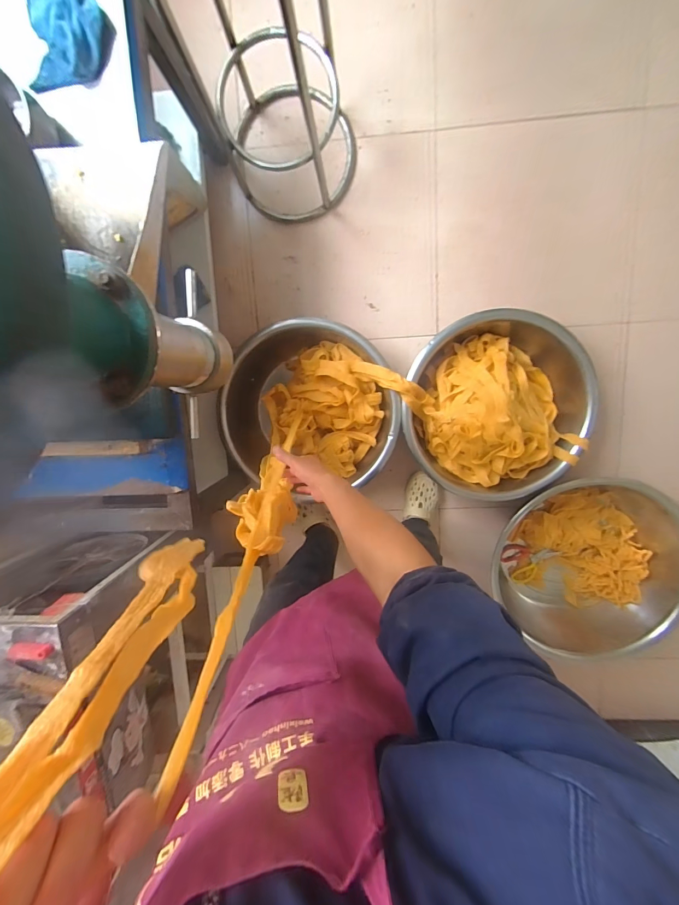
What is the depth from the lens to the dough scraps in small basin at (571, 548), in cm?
121.9
